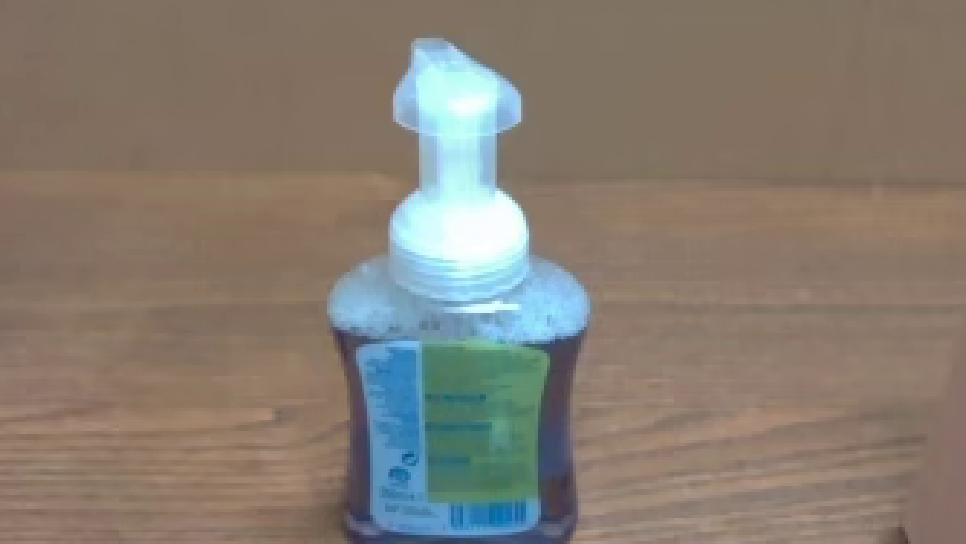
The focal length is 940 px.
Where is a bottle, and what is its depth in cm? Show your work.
Pixel: (461, 311)
Opposite edges: (331, 295), (588, 310)
Size in pixels = sqrt((588 - 331)^2 + (310 - 295)^2) = 257 px
Actual size: about 7.9 cm
Distance from the camera = focal length * actual size / size in pixels = 940 * 7.9 / 257 = 28.9 cm
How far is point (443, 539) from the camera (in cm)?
32.2
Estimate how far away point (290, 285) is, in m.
0.487
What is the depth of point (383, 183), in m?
0.601
